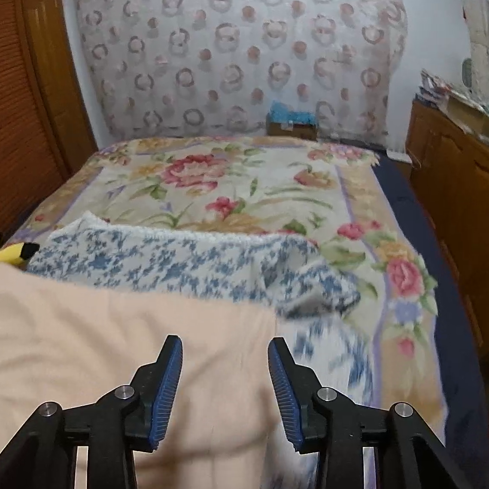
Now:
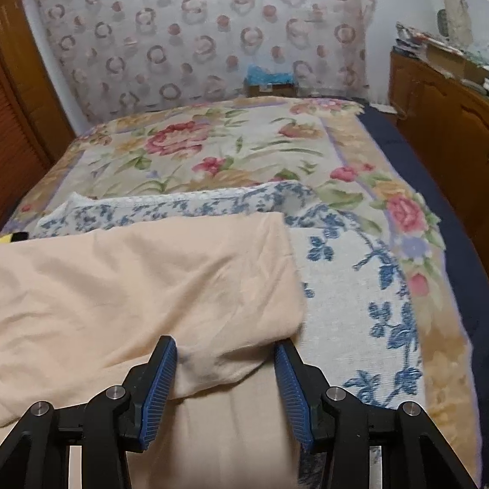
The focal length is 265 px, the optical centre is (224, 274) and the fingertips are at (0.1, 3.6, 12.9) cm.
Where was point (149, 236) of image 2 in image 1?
[156, 316]
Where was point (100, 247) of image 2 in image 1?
[112, 313]
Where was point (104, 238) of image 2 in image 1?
[118, 303]
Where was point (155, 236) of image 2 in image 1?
[165, 317]
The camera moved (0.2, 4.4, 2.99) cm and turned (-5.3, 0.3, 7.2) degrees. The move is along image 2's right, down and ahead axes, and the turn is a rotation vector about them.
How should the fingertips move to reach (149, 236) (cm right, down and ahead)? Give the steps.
Match in image 1: (156, 316)
Lens distortion: small
Corrected for the turn = (156, 316) rotated by (5.3, -0.3, -7.2) degrees = (160, 299)
Parallax in y = 299 - 236 = 63 px
Pixels from centre = 299 - 274 = 25 px
Depth = (focal length · move down - pixels from centre · move ahead) / parallax = (265 · 4.4 - 25 · 2.99) / 63 = (1166 - 74.75) / 63 = 1091.25 / 63 = 17.3 cm
Right of the camera ≈ -5.1 cm
Down from the camera ≈ -2.6 cm
From the fingertips = (right, down, depth) - fingertips = (-5.1, -2.6, 17.3) - (0.1, 3.6, 12.9) = (-5.2, -6.2, 4.4) cm
If I closed now, would that point be between the fingertips? no
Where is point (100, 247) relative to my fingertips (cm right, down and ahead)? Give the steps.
Match in image 1: (112, 313)
Lens distortion: too large to triangulate
Depth ≈ 17.7 cm
Right of the camera ≈ -9.1 cm
Down from the camera ≈ -2.0 cm
From the fingertips = (right, down, depth) - fingertips = (-9.1, -2.0, 17.7) - (0.1, 3.6, 12.9) = (-9.2, -5.6, 4.8) cm
If I closed now, would that point be between the fingertips? no
